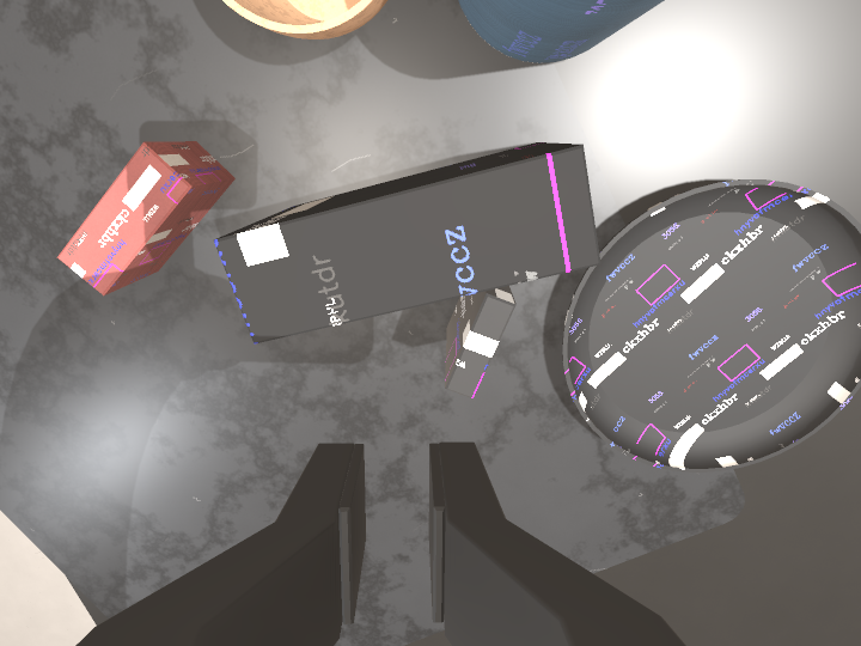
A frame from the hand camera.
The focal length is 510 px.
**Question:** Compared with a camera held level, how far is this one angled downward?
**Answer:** Roughly 70 degrees.

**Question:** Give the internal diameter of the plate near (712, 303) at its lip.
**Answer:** Roughly 135 mm.

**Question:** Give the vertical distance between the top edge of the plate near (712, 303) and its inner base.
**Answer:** Roughly 12 mm.

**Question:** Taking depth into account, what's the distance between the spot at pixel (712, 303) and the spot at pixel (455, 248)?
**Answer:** Roughly 149 mm.

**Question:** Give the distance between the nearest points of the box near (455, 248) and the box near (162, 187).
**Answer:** Roughly 28 mm.

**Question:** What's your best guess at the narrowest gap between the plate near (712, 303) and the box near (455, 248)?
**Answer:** Roughly 21 mm.

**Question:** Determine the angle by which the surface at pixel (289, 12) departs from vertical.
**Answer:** Roughly 21 degrees.

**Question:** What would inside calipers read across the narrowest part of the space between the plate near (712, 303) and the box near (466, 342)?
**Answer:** Roughly 33 mm.

